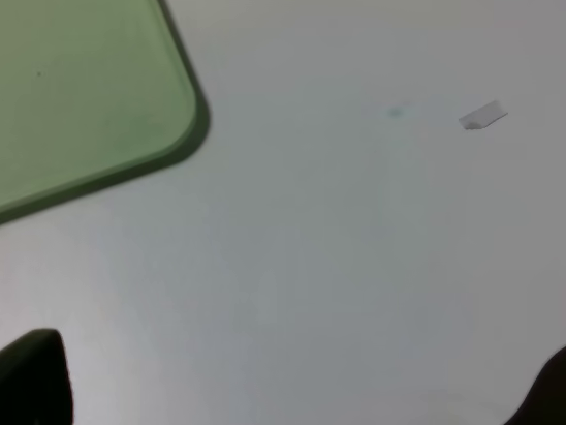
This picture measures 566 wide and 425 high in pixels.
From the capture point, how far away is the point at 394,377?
1.081 feet

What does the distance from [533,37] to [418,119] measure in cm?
9.9

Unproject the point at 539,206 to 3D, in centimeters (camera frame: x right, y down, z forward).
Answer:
(14.9, -0.4, 36.4)

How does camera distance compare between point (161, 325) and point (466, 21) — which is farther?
point (466, 21)

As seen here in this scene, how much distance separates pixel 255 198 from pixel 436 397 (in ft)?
0.48

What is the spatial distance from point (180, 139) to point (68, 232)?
83 millimetres

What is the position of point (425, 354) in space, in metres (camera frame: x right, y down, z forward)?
(0.075, 0.075, 0.334)

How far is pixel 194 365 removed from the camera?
0.33 meters

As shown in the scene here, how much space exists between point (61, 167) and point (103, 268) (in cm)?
6.9

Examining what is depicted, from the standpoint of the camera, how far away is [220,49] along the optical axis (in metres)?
0.41

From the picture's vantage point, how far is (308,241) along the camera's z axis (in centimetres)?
35.8

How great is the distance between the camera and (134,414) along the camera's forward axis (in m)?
0.33

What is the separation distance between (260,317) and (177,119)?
0.13 m

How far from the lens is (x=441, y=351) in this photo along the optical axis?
0.33 meters

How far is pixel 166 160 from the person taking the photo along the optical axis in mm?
378

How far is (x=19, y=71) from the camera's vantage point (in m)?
0.40

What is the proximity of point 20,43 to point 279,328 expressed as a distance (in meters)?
0.25

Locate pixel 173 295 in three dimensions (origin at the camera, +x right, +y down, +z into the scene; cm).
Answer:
(-6.0, 4.5, 34.8)

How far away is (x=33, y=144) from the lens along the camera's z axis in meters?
0.38

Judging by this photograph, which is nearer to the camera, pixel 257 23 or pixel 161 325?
pixel 161 325
